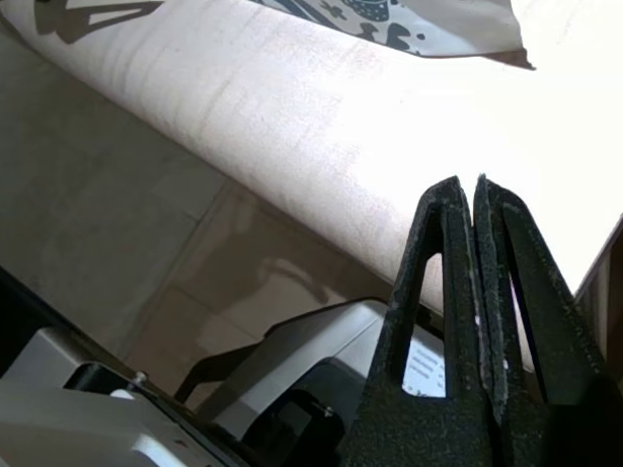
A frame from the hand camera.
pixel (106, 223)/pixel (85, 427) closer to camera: pixel (85, 427)
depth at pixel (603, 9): 29 cm
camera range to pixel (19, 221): 155 cm
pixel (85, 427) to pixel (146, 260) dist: 99 cm
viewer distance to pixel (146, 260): 136 cm
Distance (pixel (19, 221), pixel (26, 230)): 3 cm
